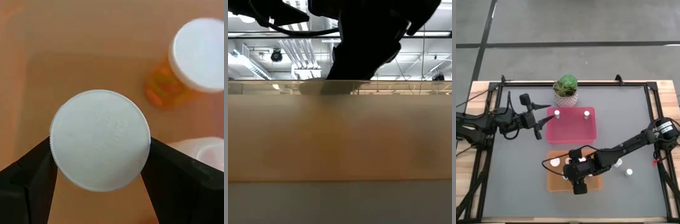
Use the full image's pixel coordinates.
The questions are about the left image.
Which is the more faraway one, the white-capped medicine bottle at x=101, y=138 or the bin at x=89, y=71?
the bin

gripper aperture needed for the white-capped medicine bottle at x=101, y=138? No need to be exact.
5 cm

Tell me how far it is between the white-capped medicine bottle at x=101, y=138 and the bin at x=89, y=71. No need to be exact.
10 cm

